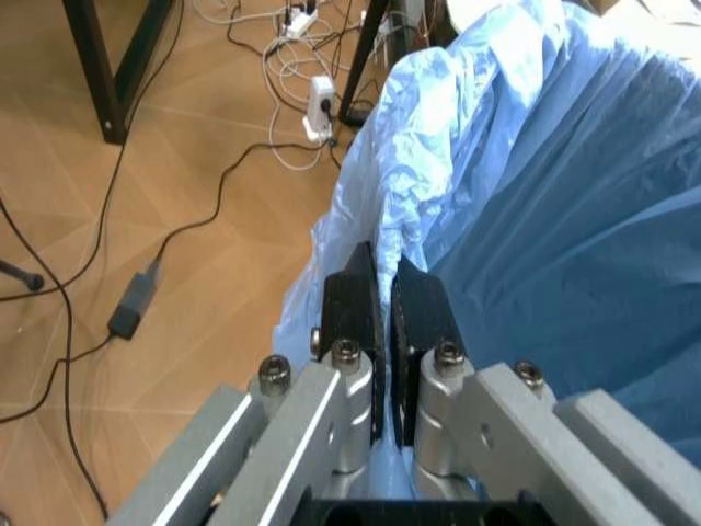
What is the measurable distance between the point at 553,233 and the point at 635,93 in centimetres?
6.0

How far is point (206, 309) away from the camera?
928 mm

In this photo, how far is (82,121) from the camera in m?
1.095

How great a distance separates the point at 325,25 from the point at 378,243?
1.750 meters

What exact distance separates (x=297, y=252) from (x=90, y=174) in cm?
62.3

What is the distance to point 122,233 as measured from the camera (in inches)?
37.89

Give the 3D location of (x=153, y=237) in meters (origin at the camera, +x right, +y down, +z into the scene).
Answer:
(-0.546, -0.059, 0.981)

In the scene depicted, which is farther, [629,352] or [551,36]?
[629,352]

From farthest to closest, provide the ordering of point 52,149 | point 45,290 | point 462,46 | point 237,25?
1. point 237,25
2. point 52,149
3. point 45,290
4. point 462,46

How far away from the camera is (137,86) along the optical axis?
117.2 cm

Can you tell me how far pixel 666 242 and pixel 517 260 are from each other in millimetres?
67

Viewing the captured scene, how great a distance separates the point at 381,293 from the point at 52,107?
4.631 ft

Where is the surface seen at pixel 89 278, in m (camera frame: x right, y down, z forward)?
(-0.662, 0.026, 0.890)

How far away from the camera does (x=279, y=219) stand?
3.626ft

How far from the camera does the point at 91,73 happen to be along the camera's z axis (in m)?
0.931

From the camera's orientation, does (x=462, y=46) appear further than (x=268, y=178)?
No

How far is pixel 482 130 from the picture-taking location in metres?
0.142

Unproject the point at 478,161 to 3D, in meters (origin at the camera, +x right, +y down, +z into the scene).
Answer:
(0.056, -0.034, 0.154)

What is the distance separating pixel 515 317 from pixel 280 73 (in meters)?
1.387

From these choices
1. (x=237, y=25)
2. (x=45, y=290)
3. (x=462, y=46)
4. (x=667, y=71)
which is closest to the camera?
(x=462, y=46)

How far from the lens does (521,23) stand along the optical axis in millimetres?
128

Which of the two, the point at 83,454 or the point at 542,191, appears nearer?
the point at 542,191

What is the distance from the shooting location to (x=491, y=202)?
0.603 ft
